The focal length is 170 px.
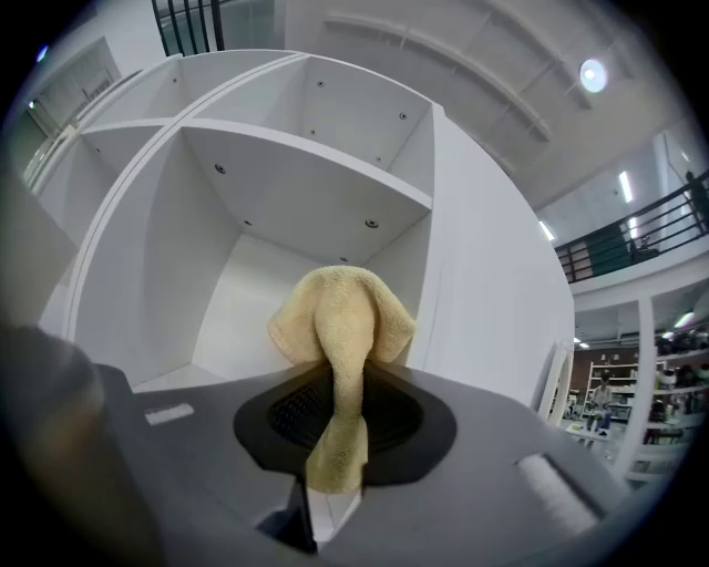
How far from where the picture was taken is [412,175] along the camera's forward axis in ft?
0.647

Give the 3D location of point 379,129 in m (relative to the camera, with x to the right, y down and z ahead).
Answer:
(0.059, -0.337, 0.299)

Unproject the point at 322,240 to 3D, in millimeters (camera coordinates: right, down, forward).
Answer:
(-46, -59, 252)

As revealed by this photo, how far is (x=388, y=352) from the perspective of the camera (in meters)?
0.111

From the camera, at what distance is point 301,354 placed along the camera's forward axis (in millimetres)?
111

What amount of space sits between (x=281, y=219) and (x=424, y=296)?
0.693 feet

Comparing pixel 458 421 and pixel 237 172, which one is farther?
pixel 237 172

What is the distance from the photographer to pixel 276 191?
0.543 ft

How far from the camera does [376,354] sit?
11.1cm

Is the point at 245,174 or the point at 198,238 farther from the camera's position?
the point at 198,238

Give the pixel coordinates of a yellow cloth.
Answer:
(338, 333)

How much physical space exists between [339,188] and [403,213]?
2.54 inches

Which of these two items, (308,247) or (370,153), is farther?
(370,153)

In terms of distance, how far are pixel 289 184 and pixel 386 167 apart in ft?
1.140

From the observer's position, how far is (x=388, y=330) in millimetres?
108

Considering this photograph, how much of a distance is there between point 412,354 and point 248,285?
310 millimetres

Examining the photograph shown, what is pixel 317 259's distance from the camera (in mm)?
333

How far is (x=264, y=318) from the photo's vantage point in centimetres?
29.1
